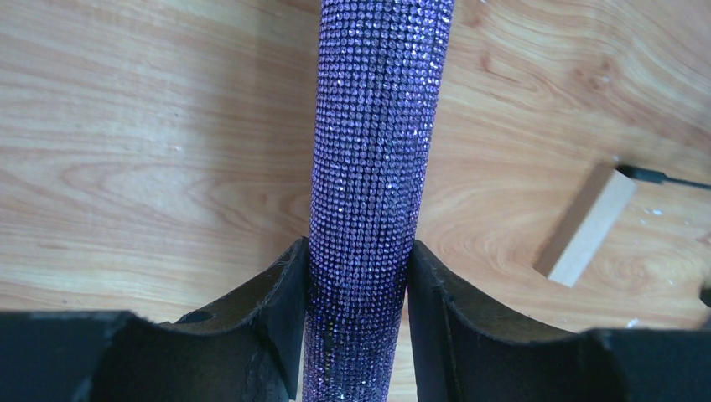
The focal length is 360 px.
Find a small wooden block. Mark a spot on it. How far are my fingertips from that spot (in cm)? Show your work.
Where the fingertips would meet: pixel (358, 246), depth ≈ 14.9 cm
Small wooden block: pixel (605, 194), depth ≈ 21.3 cm
Ahead = object depth − fingertip depth = 21.3 − 14.9 = 6.4 cm
Right of the fingertips ≈ 14.6 cm
Down from the fingertips ≈ -2.3 cm
Total distance = √(ahead² + right² + down²) = √(6.4² + 14.6² + (-2.3)²) = 16.1 cm
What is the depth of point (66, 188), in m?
0.137
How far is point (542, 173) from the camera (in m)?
0.208
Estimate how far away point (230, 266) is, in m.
0.168
